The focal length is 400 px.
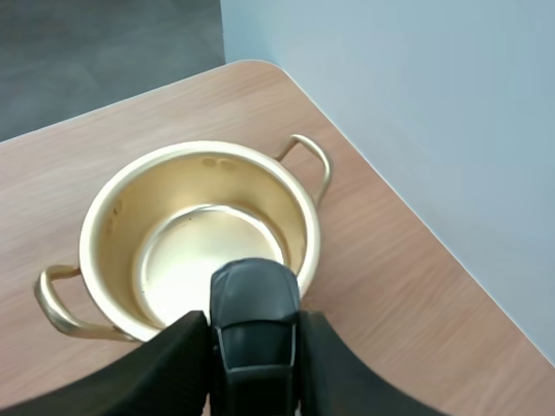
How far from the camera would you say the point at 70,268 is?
0.879 feet

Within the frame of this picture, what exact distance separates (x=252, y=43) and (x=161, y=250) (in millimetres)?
314

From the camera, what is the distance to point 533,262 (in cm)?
28.8

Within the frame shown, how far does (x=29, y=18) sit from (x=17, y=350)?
1.854 metres

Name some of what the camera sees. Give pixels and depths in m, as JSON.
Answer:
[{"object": "pot", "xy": [199, 237], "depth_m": 0.359}, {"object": "small black toy car", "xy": [255, 330], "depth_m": 0.106}]

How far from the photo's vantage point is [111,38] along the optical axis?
166.4 centimetres

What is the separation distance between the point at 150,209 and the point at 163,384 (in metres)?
0.279

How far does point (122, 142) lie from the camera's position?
41.6 cm

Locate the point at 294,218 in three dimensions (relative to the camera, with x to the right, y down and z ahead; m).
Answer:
(0.014, 0.008, 0.321)

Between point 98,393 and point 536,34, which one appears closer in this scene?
point 98,393

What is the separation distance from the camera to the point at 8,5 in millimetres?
1744

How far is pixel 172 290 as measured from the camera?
333 mm

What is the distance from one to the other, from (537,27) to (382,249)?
0.211 metres

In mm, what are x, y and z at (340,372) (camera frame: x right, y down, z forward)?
(12, 31, 75)

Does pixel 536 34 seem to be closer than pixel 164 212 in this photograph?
Yes

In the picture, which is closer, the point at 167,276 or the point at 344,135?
the point at 167,276

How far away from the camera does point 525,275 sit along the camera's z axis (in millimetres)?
301

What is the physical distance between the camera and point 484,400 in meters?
0.298
